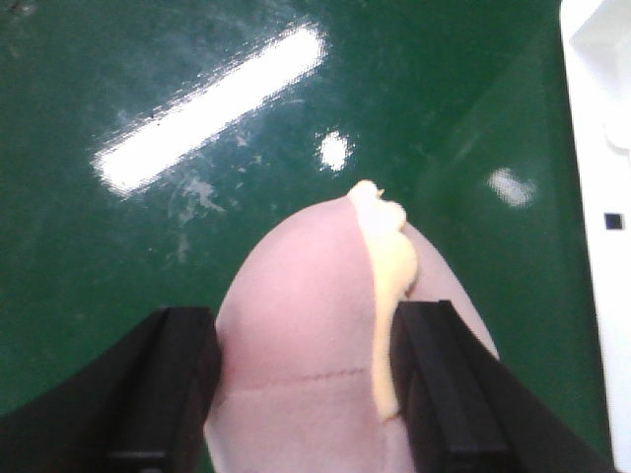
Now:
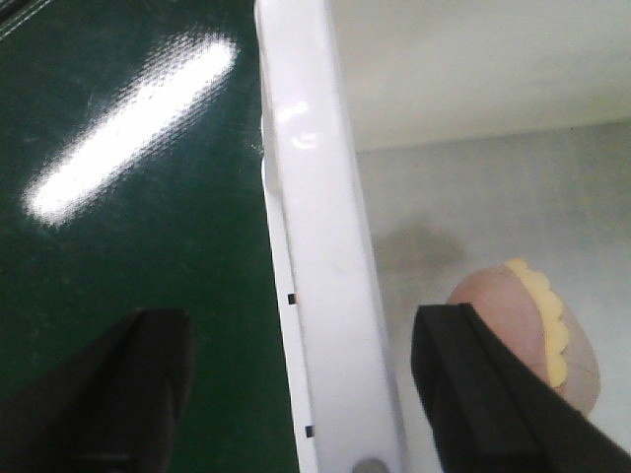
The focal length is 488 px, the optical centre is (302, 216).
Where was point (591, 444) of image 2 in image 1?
on the gripper
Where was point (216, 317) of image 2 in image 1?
[465, 231]
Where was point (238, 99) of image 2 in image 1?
out of view
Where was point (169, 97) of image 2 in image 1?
out of view
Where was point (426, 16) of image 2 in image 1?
out of view
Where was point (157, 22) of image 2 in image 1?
out of view
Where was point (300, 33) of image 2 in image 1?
out of view
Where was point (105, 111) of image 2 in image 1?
out of view
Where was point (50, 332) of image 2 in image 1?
[210, 212]
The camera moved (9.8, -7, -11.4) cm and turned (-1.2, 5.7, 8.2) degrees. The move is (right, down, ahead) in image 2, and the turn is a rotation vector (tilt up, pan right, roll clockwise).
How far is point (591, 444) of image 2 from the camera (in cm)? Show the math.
Same point in image 1: it moves with the camera, so can't triangulate
Estimated depth ≈ 6.7 cm
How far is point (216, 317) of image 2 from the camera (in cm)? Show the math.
Same point in image 1: (465, 231)
Lens distortion: small
Without the rotation = (465, 231) rotated by (1.2, -5.7, -8.2) degrees = (412, 201)
Disparity in x = 412 − 216 = 196 px
Pixels from centre = 412 − 302 = 110 px
Depth = (focal length × move right − pixels from centre × move ahead) / disparity = (488 × 9.8 − 110 × (-11.4)) / 196 = (4782.4 − (-1254)) / 196 = 6036.4 / 196 = 30.8 cm
